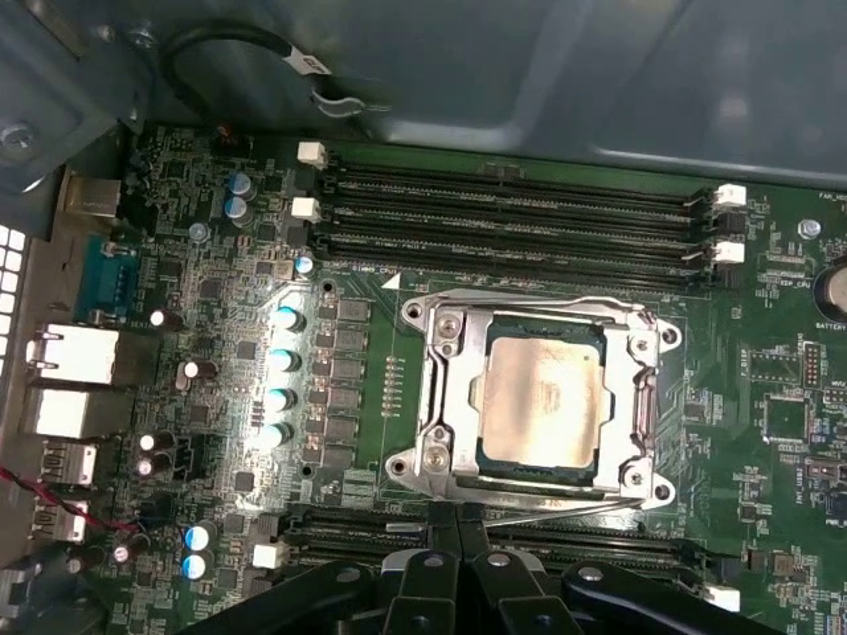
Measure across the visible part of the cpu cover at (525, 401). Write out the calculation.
Actual span ≈ 8.2 cm
Edge pixels: (419, 396), (655, 409)
Span in pixels = √((655 − 419)² + (409 − 396)²) = 236 px
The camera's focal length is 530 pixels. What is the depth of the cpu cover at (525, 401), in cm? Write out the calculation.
Distance from the camera = focal length × actual span / span in pixels = 530 × 8.2 / 236 = 18.4 cm
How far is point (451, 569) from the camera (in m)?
0.11
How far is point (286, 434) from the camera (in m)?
0.18
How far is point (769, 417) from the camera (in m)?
0.19
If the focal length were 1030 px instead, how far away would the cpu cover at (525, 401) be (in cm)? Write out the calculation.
Distance from the camera = focal length × actual span / span in pixels = 1030 × 8.2 / 236 = 35.8 cm
